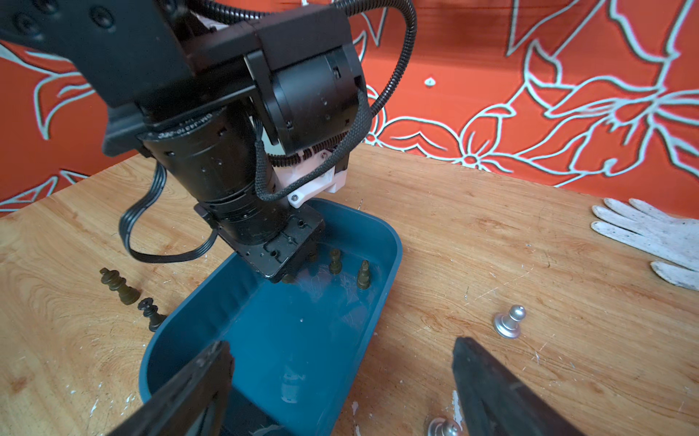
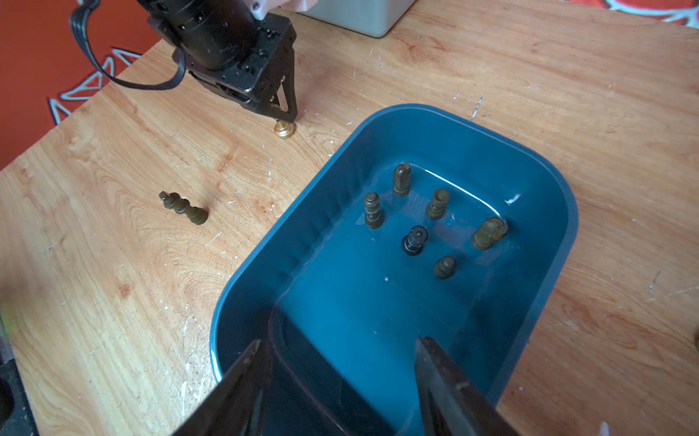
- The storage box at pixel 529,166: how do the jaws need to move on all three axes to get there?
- right 13.7cm, then up 3.6cm, then forward 11.3cm
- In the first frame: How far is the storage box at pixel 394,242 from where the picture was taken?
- 28.6cm
